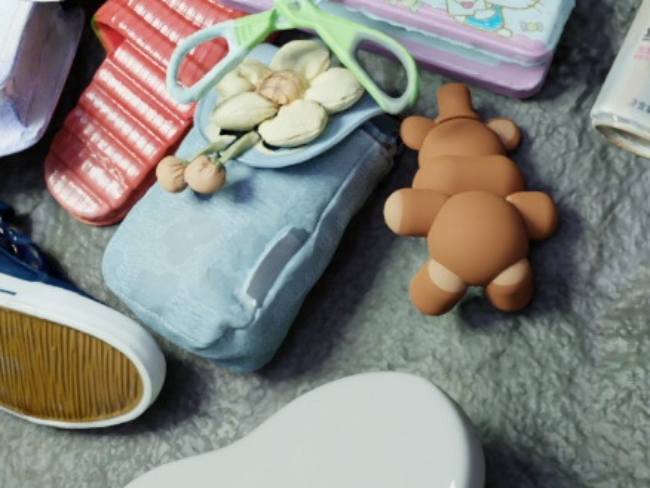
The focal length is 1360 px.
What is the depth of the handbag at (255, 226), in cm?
79.2
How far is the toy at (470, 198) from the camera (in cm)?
76.0
